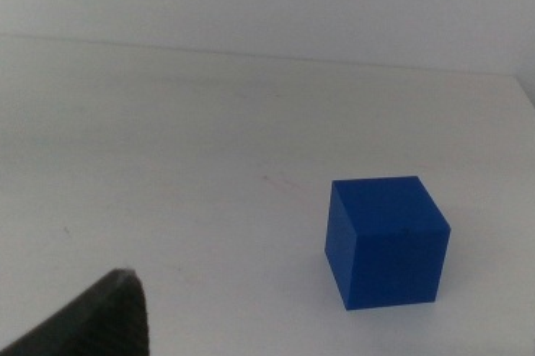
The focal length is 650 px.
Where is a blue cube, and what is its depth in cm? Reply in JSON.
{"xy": [385, 239], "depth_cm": 32.7}
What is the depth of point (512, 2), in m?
0.623
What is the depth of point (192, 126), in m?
0.505
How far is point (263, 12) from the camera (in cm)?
62.8
